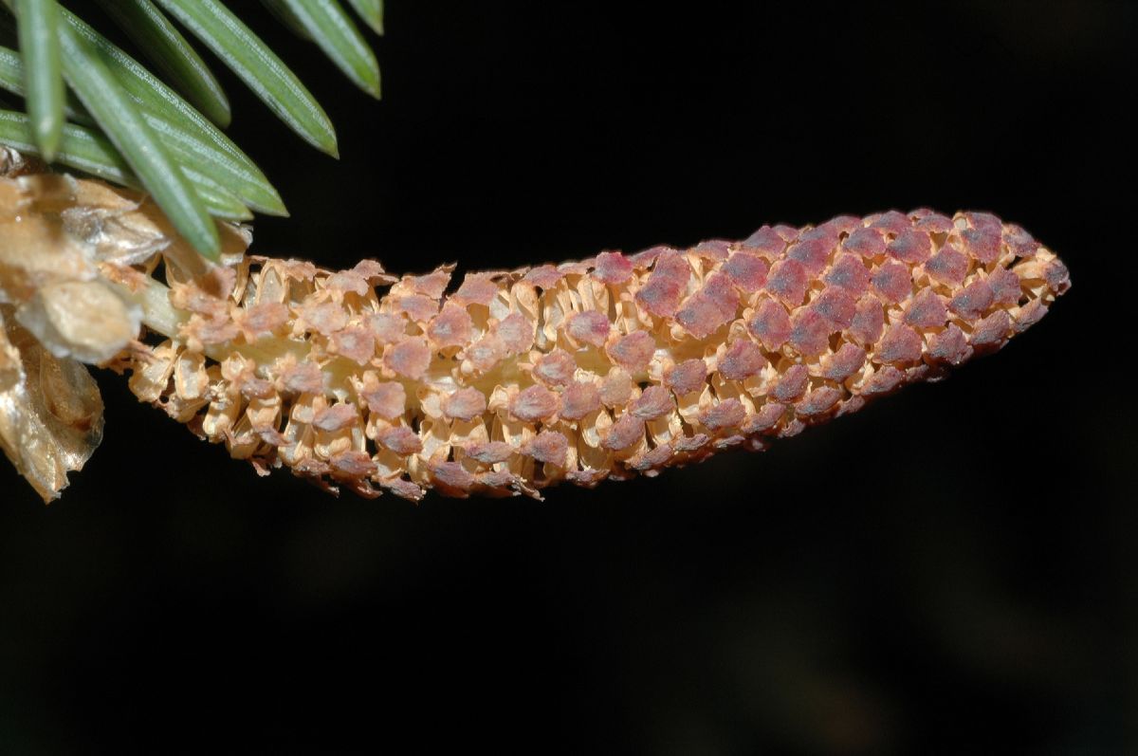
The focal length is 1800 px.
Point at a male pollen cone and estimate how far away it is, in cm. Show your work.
Position in the image: (584, 353)
Edges: (140, 394), (1069, 285)
Size in pixels = √((1069 - 140)² + (394 - 285)²) = 935 px
Real size ≈ 2.6 cm
Distance = focal length · real size / size in pixels = 1800 · 2.6 / 935 = 5.0 cm
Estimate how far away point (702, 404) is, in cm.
5.1
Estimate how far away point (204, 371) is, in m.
0.05
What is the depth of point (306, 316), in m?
0.05
